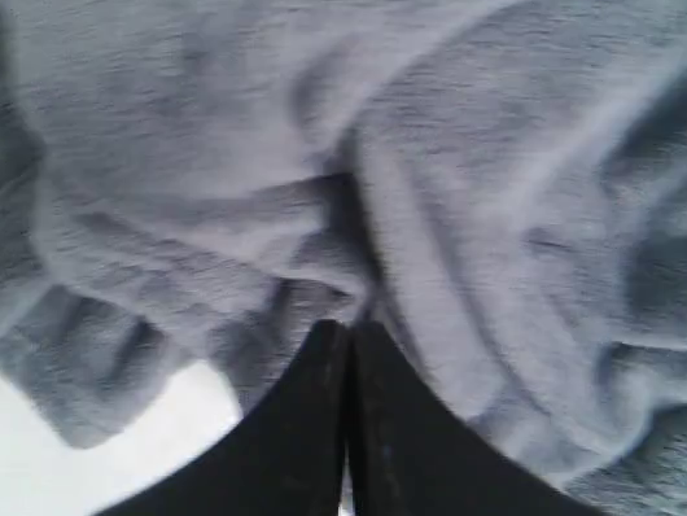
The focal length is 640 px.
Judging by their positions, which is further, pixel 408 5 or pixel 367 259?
pixel 367 259

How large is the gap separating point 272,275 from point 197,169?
0.062 m

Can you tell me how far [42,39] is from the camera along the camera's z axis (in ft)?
0.545

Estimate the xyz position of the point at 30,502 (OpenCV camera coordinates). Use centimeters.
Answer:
(-12.4, 9.7, 26.2)

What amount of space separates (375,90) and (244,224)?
5.9 centimetres

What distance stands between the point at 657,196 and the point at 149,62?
0.480ft

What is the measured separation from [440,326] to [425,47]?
0.084m

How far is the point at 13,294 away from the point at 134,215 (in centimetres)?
6.4

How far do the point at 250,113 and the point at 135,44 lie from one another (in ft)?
0.105

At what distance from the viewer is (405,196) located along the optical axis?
169 millimetres

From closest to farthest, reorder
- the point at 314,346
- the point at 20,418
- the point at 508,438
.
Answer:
the point at 314,346 < the point at 508,438 < the point at 20,418

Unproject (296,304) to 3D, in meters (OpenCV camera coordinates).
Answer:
(-0.016, 0.015, 0.214)

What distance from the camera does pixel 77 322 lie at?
23.6 cm

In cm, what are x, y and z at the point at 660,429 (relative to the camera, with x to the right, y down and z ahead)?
(10.0, 5.4, 20.7)

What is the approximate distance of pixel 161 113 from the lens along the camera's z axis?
154 mm

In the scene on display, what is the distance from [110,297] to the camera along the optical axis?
209 mm

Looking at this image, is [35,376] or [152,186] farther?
[35,376]

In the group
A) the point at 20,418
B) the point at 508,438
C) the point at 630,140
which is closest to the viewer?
the point at 630,140

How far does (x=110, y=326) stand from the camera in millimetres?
235

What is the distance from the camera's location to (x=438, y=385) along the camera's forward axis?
0.206m

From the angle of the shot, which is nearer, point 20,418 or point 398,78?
point 398,78

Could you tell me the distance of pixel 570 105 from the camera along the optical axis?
0.507 ft

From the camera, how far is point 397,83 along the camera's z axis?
0.508 ft
